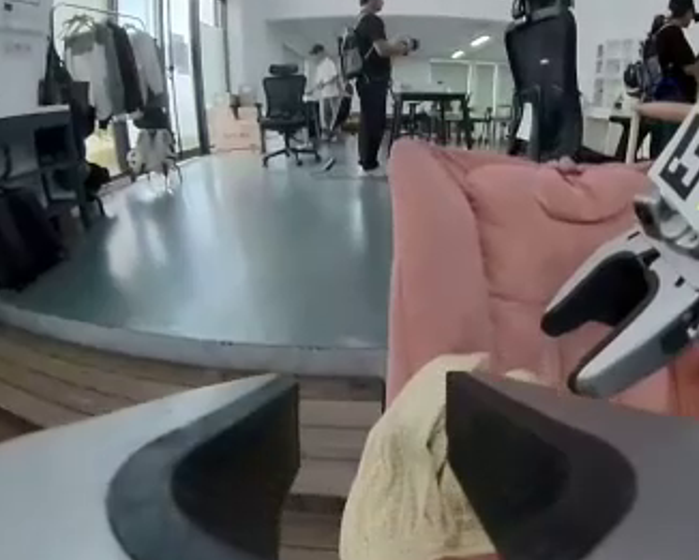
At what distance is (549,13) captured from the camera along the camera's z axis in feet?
2.635

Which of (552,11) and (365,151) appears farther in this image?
(365,151)

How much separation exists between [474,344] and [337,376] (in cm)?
63.0

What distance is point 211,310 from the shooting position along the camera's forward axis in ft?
3.621

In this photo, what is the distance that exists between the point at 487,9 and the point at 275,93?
4654 millimetres

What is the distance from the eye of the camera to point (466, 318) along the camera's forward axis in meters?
0.381

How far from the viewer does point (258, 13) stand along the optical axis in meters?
4.534

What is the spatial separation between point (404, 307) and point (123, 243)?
183.6 cm

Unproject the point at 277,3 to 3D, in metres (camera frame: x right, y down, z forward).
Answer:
(-1.522, -5.277, 4.759)

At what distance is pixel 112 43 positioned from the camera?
172.3 cm

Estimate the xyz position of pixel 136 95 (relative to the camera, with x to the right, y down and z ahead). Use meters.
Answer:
(-1.792, -1.414, 2.099)

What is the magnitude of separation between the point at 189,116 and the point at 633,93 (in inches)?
231.44

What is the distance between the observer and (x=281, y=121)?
317.8 cm

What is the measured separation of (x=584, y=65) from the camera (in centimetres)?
393.5

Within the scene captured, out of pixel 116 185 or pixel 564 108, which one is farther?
pixel 116 185

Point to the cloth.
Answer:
(408, 498)

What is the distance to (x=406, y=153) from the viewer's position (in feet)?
1.412

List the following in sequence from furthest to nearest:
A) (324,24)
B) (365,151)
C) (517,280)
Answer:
(324,24) > (365,151) > (517,280)
